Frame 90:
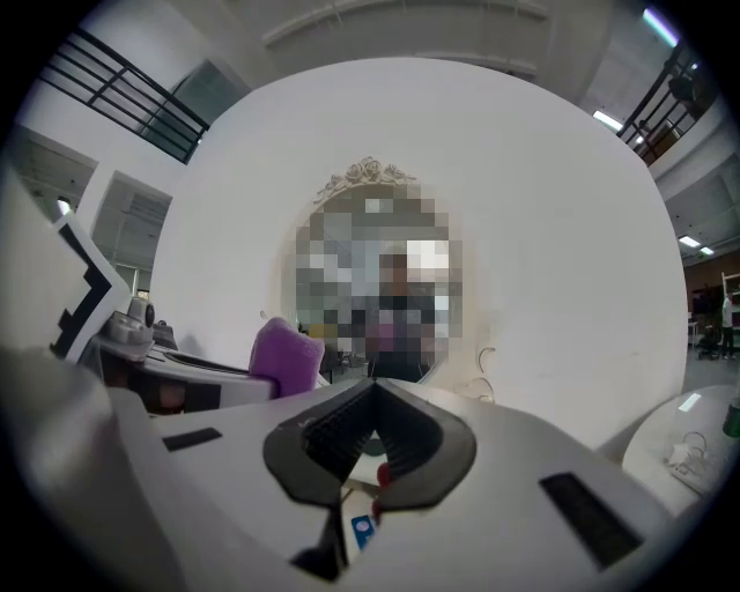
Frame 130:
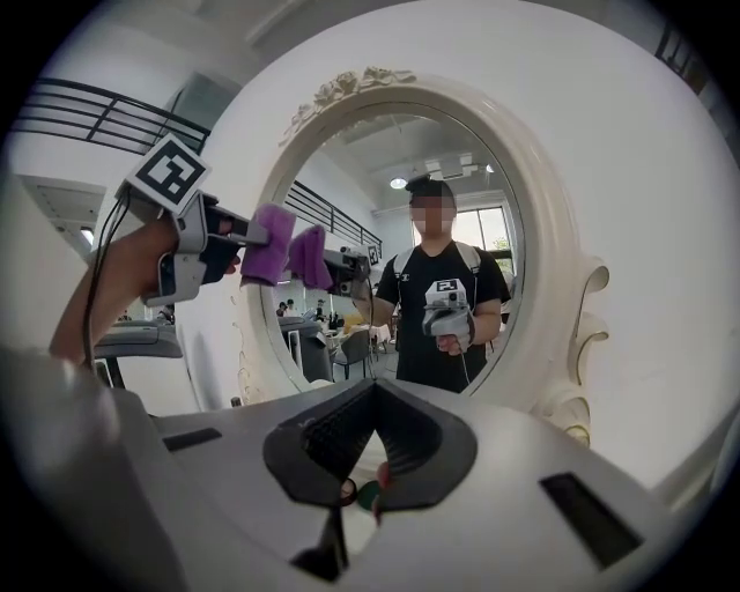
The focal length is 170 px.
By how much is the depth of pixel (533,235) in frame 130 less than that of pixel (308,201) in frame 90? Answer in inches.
13.4 in
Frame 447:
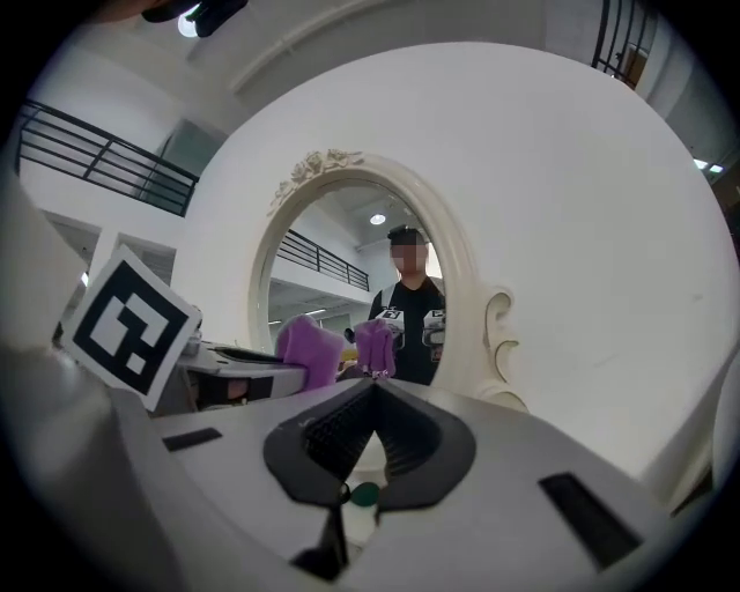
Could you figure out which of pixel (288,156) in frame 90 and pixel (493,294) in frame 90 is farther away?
pixel (288,156) in frame 90
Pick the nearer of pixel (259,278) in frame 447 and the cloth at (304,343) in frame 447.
the cloth at (304,343) in frame 447
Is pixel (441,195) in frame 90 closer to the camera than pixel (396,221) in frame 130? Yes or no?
yes
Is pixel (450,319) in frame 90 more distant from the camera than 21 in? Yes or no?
no
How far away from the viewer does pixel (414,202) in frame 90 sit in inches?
16.3 in
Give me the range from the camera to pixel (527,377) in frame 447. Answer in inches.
6.7 in
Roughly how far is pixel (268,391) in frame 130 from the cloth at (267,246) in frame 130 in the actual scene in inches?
10.8 in
